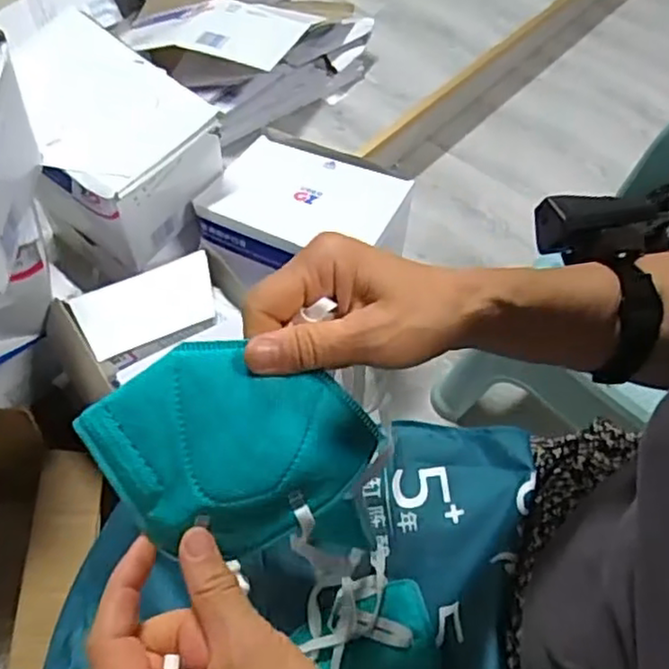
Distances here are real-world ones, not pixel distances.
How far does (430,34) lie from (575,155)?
0.451m

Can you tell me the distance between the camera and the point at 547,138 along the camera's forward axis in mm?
1574

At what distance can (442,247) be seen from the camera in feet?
4.259

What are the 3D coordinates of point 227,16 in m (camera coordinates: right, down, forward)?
(-0.186, -0.554, 1.169)

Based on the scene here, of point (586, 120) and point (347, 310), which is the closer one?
point (347, 310)

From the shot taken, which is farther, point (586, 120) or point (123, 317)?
point (586, 120)

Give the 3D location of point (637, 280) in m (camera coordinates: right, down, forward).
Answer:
(0.173, -0.031, 0.384)

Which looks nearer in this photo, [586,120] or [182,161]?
[182,161]

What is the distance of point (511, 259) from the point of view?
1.333 meters

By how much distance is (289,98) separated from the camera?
4.162 feet

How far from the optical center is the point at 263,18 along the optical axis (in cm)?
118.4

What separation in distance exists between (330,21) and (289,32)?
0.464 feet

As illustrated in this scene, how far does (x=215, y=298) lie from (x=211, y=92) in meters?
0.515

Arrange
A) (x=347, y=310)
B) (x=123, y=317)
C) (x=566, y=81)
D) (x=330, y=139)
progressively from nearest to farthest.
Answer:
1. (x=347, y=310)
2. (x=123, y=317)
3. (x=330, y=139)
4. (x=566, y=81)

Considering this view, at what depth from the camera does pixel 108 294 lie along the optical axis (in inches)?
31.65

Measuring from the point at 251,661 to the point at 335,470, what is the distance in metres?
0.098

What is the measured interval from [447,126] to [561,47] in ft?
1.537

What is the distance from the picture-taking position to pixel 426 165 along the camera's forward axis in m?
1.468

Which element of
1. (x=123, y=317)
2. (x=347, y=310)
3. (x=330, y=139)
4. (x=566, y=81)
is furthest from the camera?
(x=566, y=81)

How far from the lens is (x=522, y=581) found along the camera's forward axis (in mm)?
440

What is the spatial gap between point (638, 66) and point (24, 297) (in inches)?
65.58

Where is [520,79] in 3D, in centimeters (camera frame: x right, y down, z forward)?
(45.4, -62.3, 163.8)

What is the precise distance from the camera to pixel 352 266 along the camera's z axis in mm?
319
